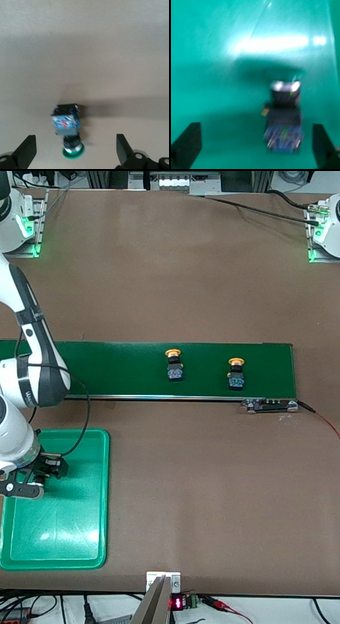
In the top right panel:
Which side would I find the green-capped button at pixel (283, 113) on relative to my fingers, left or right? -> Right
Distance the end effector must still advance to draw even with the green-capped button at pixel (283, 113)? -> 0.025 metres
